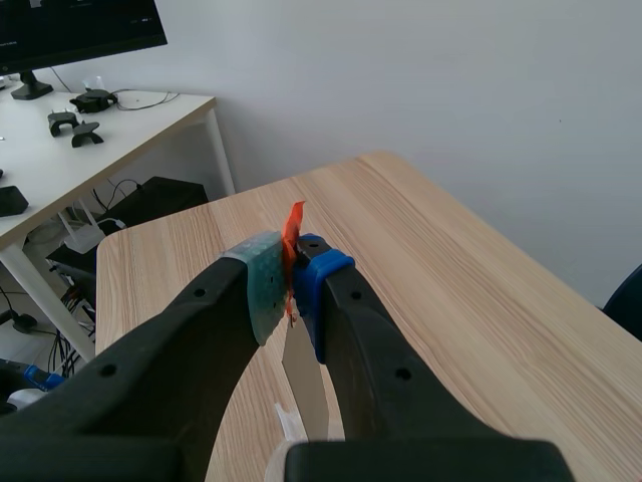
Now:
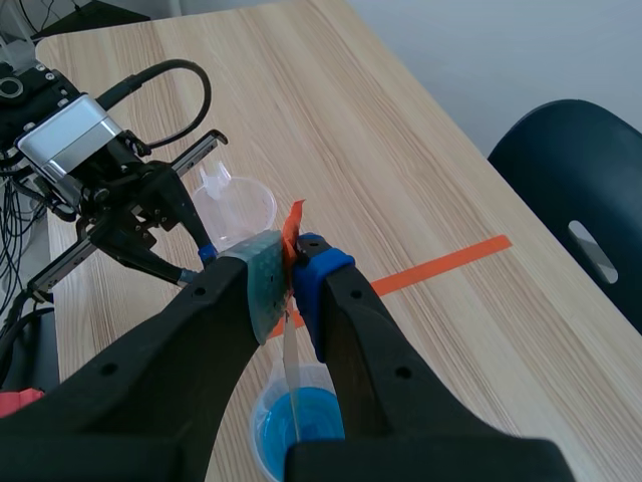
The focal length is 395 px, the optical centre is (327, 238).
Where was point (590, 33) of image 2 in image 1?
out of view
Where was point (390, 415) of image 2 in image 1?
on the gripper
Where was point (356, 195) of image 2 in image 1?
[467, 397]
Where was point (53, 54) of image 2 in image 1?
[113, 252]
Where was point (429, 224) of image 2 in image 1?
[577, 433]
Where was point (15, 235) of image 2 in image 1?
hidden
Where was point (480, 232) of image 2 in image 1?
out of view
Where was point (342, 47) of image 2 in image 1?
[404, 203]
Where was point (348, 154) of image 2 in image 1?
[442, 337]
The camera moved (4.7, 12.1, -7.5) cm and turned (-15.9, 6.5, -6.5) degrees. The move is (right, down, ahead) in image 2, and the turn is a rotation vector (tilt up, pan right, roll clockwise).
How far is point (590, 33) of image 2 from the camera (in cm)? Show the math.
In image 1: out of view, so can't triangulate
Estimated depth ~ 85.8 cm
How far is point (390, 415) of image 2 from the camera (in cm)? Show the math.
In image 1: it moves with the camera, so can't triangulate
Estimated depth ~ 5.8 cm
